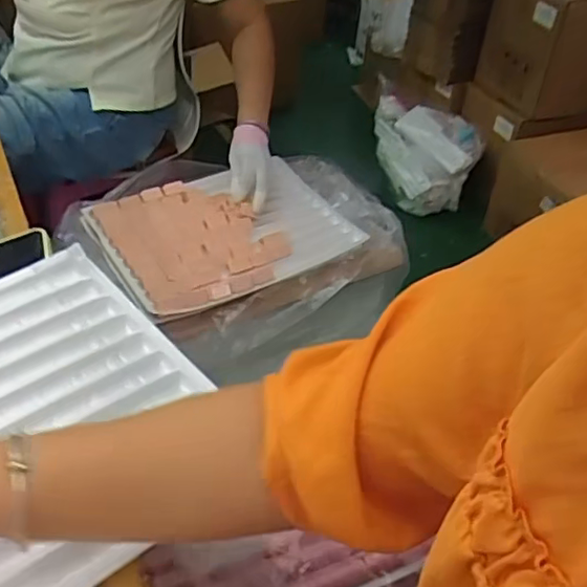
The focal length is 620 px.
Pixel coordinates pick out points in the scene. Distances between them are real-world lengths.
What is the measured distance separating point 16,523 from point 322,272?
28.96 inches

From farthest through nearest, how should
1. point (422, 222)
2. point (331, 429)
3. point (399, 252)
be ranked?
point (422, 222) > point (399, 252) > point (331, 429)

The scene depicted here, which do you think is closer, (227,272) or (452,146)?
(227,272)

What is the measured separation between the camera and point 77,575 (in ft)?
1.248

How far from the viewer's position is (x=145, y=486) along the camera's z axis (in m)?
0.349

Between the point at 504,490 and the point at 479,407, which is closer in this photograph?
the point at 504,490

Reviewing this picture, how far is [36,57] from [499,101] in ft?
4.704

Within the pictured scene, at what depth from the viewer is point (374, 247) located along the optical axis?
1064 millimetres

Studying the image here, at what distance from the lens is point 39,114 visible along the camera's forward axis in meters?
1.084

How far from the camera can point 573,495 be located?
21.7 cm

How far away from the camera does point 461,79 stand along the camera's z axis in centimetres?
214.2

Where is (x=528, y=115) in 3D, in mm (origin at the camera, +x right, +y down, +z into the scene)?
(719, -543, 1911)

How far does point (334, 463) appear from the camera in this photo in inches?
12.62

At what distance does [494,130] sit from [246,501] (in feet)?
6.218

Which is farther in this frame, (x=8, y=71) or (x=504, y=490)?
(x=8, y=71)

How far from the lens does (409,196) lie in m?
2.055

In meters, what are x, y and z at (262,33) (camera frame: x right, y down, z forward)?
(-0.062, -0.518, 1.243)

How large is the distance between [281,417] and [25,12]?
3.374ft

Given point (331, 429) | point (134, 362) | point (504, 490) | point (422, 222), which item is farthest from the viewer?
point (422, 222)

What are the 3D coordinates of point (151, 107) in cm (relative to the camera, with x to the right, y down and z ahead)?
(-28.3, -37.1, 124.6)

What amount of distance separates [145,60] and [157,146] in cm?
17.4

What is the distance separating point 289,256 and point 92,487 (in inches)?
27.74

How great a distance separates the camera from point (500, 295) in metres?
0.252
